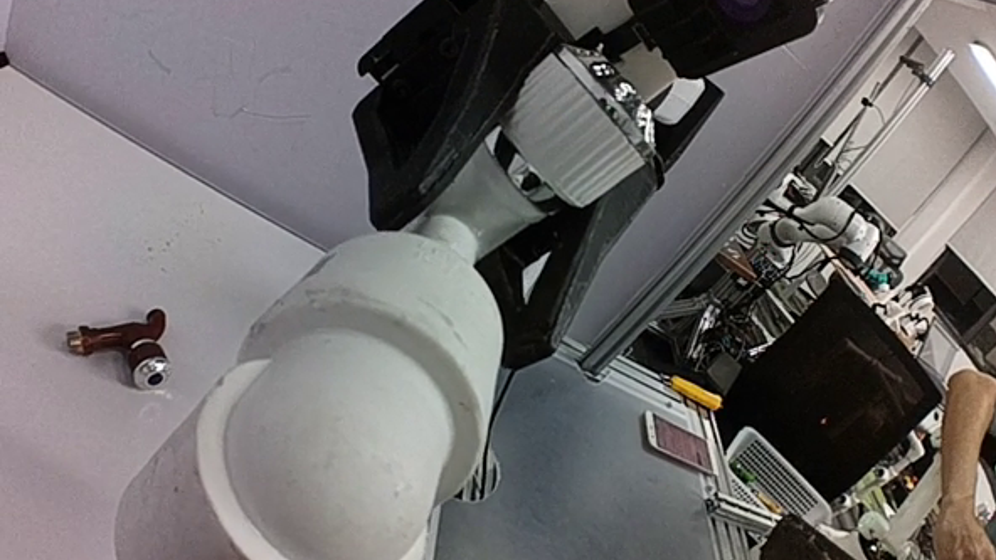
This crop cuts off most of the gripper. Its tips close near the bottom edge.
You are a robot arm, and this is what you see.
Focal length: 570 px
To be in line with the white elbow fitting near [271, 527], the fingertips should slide 1.1 inches left.
